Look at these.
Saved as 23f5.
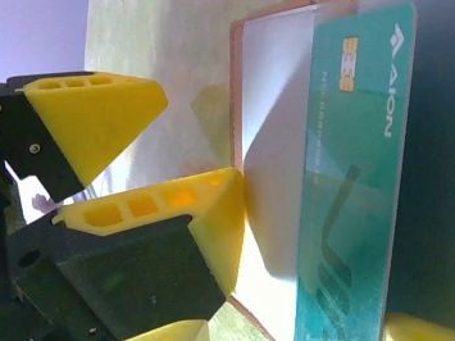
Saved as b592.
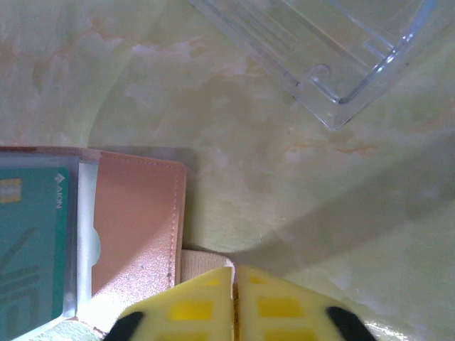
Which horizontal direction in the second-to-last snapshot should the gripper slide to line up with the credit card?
Right
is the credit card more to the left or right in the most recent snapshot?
Left
